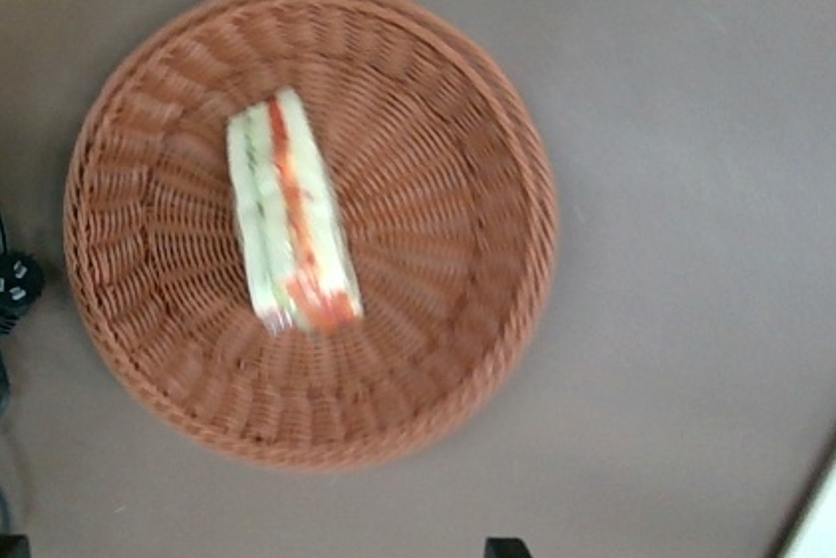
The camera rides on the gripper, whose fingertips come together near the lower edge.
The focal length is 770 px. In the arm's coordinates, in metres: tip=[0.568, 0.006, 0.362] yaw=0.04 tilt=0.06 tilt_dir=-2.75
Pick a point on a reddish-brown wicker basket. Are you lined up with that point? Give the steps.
Reddish-brown wicker basket: pixel (431, 151)
Going straight down, the gripper lands at: (322, 317)
Gap right in the image: about 0.064 m
Gap up in the image: about 0.083 m
Image right, in the arm's axes = (cos(yaw), sin(yaw)) = (cos(0.04), sin(0.04)) = (0.999, 0.040)
Image up, in the arm's axes = (-sin(yaw), cos(yaw)) = (-0.040, 0.999)
Move = gap right * image right + gap up * image up = 0.064 * (0.999, 0.040) + 0.083 * (-0.040, 0.999) = (0.061, 0.085) m
Target = tip + move = (0.568, 0.006) + (0.061, 0.085) = (0.629, 0.091) m
Distance to move = sqrt(0.061^2 + 0.085^2) = 0.105 m
Lined up (within 0.02 m)? 0.105 >= 0.02, so no
